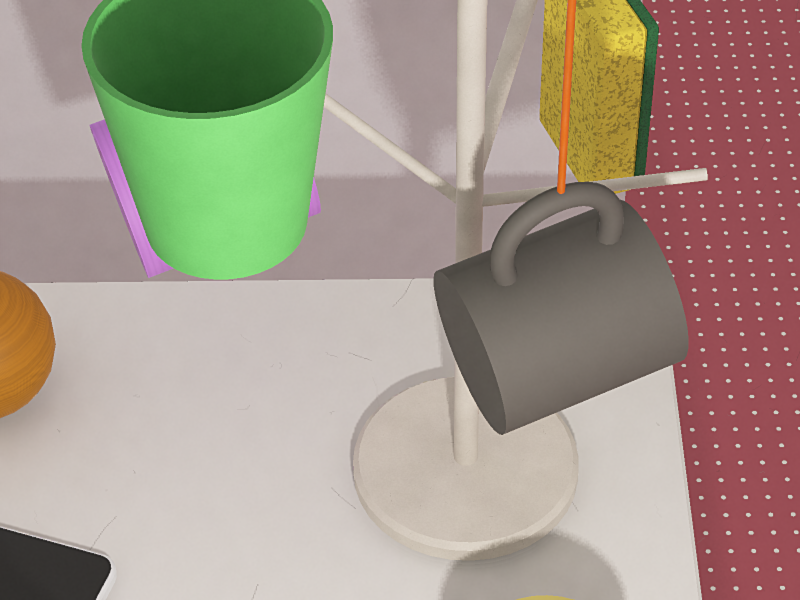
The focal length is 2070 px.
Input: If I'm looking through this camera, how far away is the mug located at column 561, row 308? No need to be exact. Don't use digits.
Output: Eighty-three centimetres
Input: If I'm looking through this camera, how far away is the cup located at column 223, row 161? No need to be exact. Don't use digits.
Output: Sixty-nine centimetres
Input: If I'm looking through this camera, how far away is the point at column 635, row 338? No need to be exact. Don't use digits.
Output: Eighty-four centimetres
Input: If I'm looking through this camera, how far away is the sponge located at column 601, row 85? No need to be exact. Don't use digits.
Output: One hundred three centimetres
